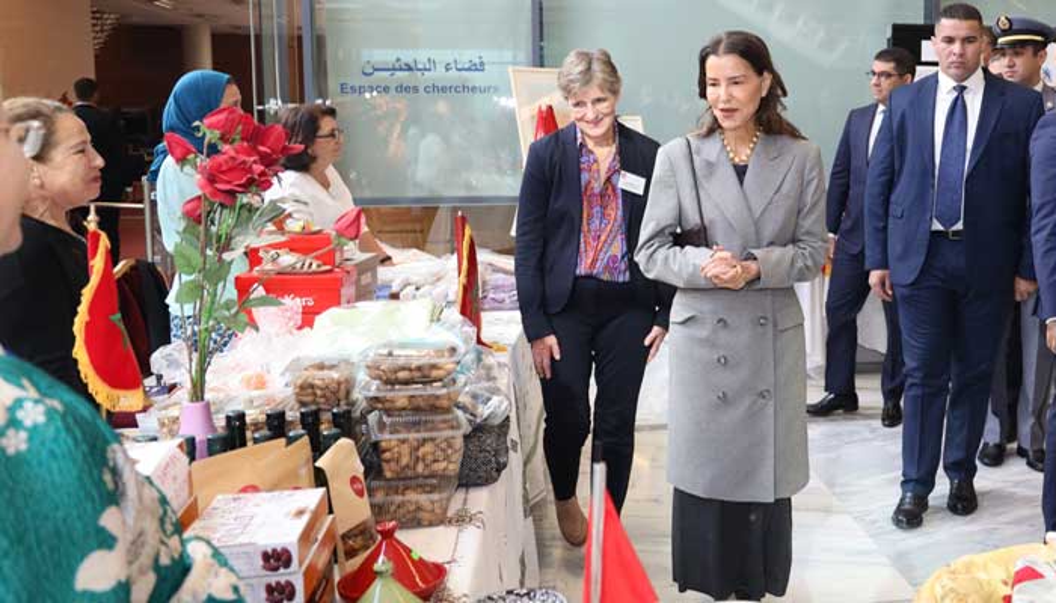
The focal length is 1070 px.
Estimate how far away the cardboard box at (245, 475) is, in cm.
130.7
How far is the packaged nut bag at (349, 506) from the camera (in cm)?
140.1
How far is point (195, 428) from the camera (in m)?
1.57
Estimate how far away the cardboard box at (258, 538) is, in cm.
107.6
